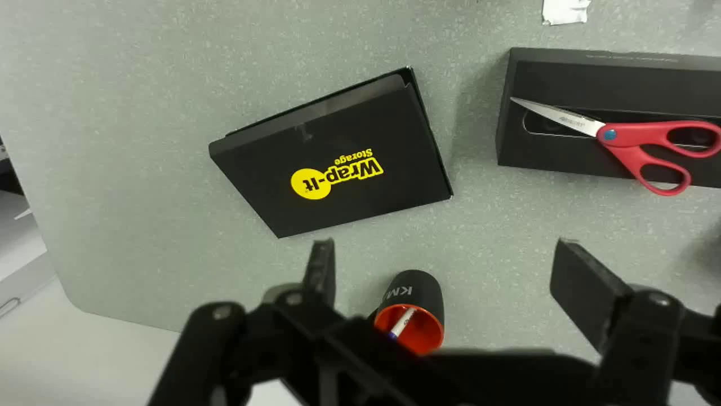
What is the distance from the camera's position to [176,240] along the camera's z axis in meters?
0.677

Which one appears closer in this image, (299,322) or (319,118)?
(299,322)

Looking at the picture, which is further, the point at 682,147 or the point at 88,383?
the point at 88,383

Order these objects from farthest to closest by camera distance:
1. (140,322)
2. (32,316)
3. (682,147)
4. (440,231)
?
(32,316)
(140,322)
(440,231)
(682,147)

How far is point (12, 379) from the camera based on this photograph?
3.633 feet

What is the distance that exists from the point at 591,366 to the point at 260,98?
0.499m

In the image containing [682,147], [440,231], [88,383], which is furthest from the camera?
[88,383]

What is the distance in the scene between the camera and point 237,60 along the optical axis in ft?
1.665

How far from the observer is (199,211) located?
63.6 centimetres

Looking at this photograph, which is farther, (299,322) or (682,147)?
(682,147)

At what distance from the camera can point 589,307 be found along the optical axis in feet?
0.441

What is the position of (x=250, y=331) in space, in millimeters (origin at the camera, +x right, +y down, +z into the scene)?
(-30, 33, 110)

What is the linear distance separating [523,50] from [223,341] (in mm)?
414

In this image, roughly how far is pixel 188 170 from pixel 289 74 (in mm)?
225

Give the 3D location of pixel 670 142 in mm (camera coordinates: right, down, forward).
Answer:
(278, -56, 374)

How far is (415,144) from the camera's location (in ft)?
1.508

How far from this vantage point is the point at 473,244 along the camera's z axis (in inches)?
21.48

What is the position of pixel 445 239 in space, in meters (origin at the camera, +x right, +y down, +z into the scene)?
(0.111, 0.046, 0.552)

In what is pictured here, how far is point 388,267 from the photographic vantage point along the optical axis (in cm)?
59.7

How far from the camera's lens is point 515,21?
0.414 metres

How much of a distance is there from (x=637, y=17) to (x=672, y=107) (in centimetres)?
9.3

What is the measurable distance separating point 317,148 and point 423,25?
6.87 inches

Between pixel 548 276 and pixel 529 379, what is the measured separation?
0.500 metres
